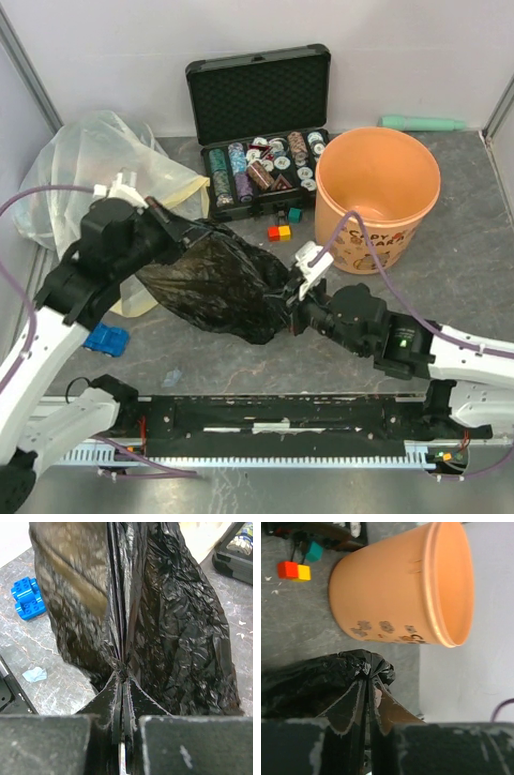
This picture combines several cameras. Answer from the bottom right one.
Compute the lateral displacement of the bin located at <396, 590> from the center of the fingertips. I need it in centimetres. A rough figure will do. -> 5 centimetres to the right
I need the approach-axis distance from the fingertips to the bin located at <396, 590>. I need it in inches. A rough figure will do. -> 9 inches
